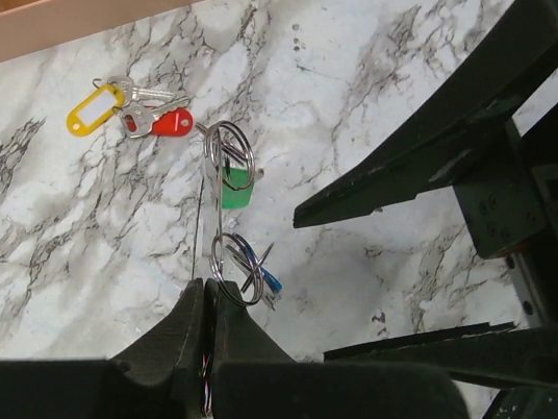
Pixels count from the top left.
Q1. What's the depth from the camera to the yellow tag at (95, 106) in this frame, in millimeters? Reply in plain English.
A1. The yellow tag at (95, 106) is at a depth of 303mm.

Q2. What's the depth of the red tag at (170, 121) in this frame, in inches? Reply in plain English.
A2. The camera is separated from the red tag at (170, 121) by 11.9in.

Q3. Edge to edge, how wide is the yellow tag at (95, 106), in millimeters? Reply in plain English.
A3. To fit around the yellow tag at (95, 106), the fingers should spread 22mm.

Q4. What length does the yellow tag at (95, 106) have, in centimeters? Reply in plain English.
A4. End to end, the yellow tag at (95, 106) spans about 4.8cm.

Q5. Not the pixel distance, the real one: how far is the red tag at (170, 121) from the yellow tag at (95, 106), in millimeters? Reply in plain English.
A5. The straight-line distance between the red tag at (170, 121) and the yellow tag at (95, 106) is 57mm.

